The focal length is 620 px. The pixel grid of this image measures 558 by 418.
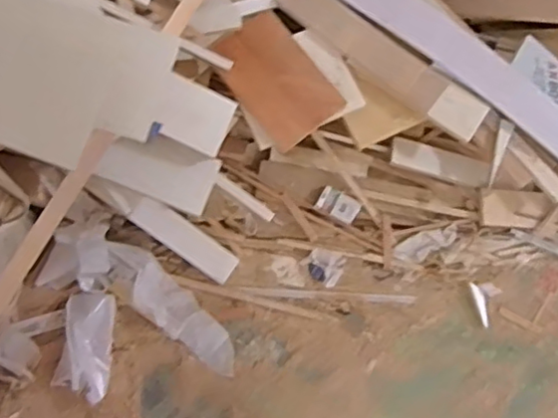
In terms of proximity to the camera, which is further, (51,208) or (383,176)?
(383,176)

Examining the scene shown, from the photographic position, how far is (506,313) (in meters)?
1.58

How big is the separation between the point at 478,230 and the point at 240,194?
0.59 metres

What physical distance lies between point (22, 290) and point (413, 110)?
0.99 metres

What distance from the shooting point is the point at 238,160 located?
1503 mm

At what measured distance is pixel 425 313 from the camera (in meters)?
1.55

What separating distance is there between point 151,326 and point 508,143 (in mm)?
943

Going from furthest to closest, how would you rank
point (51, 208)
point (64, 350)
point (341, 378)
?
point (341, 378)
point (64, 350)
point (51, 208)

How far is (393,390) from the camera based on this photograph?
4.812ft

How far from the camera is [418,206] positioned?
1.59m

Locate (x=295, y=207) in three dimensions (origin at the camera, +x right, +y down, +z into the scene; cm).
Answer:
(3.7, -0.3, 153.8)

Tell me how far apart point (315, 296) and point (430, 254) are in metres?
0.30

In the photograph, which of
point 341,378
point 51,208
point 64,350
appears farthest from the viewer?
point 341,378

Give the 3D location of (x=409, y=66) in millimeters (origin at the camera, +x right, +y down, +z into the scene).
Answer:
(297, -333, 1528)

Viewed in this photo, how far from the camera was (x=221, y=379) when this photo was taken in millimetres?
1413

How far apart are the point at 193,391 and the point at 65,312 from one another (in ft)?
1.13

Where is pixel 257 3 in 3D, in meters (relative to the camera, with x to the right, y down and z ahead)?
(-0.055, -0.487, 1.503)

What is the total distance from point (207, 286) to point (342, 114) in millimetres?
506

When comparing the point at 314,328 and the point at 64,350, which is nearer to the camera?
the point at 64,350

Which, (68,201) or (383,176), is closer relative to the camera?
(68,201)

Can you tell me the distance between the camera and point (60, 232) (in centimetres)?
135.0

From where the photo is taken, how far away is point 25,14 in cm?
128.9

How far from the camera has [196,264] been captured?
1454mm
